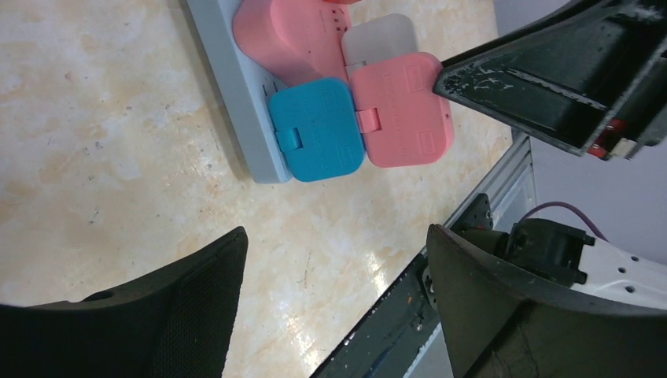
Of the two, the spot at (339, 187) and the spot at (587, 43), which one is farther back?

The spot at (339, 187).

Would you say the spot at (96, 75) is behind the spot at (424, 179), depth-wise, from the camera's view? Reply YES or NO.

NO.

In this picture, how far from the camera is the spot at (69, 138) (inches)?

7.4 inches.

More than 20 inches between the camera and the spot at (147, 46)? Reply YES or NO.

NO.

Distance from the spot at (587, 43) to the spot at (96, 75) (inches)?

10.1 inches.

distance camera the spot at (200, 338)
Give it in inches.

3.7 inches.

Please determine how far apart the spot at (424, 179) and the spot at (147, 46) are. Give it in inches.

12.8 inches.

